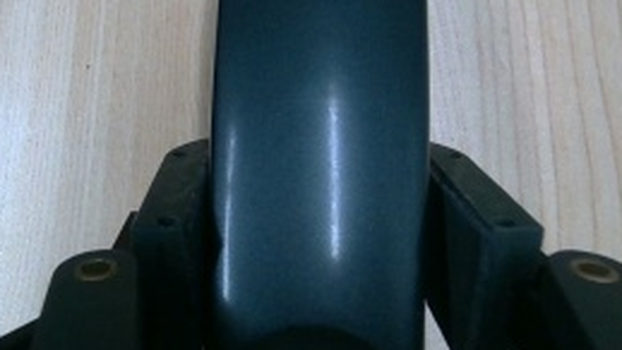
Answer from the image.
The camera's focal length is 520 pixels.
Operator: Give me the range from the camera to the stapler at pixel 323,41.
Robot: 0.078 m
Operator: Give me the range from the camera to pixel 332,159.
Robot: 0.077 m
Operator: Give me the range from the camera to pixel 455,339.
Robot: 0.083 m
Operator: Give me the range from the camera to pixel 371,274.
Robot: 0.077 m
